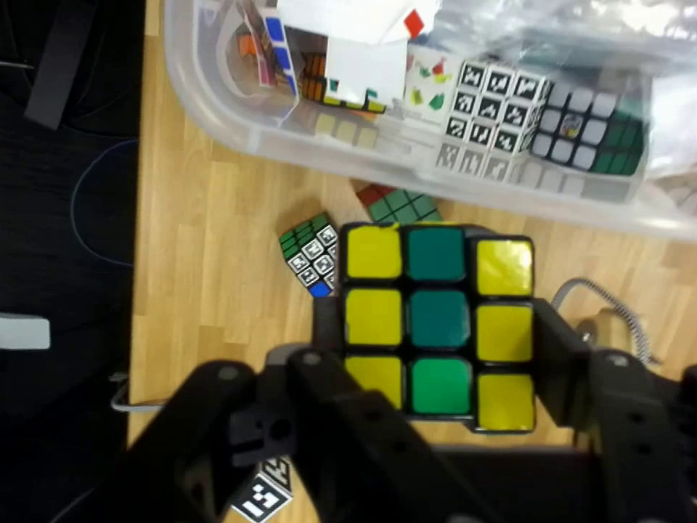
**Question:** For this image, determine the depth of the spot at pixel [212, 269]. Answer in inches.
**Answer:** 21.5 in, roughly.

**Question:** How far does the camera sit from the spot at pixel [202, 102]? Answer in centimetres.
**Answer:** 22.2 cm, roughly.

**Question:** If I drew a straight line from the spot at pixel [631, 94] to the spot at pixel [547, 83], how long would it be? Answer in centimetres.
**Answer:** Somewhere around 5.1 cm.

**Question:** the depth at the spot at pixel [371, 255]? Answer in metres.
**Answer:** Depth: 0.155 m.

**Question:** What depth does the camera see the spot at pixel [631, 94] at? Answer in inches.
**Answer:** That's 13.6 in.

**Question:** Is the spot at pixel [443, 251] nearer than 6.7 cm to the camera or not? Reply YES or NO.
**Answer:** NO.

